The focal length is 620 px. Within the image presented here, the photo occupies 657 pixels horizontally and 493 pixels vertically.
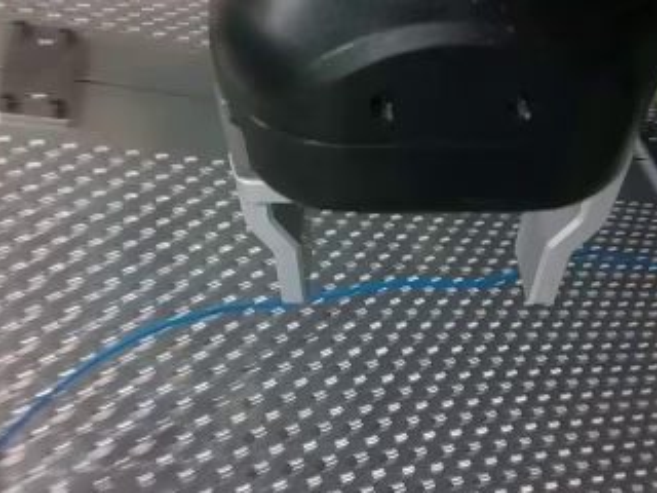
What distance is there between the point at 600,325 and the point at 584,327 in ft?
0.064

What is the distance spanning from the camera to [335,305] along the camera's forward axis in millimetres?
429

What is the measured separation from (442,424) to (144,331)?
19.4cm

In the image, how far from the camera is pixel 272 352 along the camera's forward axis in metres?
0.392

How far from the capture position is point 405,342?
16.83 inches

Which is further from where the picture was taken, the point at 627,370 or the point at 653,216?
the point at 653,216

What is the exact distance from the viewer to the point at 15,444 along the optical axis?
1.038ft

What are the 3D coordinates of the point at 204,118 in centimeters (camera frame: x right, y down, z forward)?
(-9.6, -10.0, 49.8)

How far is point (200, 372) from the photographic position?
1.210ft

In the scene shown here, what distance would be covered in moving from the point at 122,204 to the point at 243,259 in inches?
3.41

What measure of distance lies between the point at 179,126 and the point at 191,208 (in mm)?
80

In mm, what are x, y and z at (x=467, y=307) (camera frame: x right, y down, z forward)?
(105, 46, 466)

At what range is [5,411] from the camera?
325 millimetres

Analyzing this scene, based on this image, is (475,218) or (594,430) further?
(475,218)

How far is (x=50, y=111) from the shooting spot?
446 mm

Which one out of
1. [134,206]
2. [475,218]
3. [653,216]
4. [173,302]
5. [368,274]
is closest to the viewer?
[173,302]

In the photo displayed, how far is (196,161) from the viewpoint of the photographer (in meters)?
0.468

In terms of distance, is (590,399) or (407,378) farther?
(590,399)

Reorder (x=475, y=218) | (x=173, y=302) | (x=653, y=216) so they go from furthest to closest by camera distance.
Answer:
(x=653, y=216) → (x=475, y=218) → (x=173, y=302)

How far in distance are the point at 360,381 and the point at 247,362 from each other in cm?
7.4

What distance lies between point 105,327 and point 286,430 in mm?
120

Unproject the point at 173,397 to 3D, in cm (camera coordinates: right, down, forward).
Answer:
(-8.7, 8.5, 35.5)

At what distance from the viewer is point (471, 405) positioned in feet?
1.373
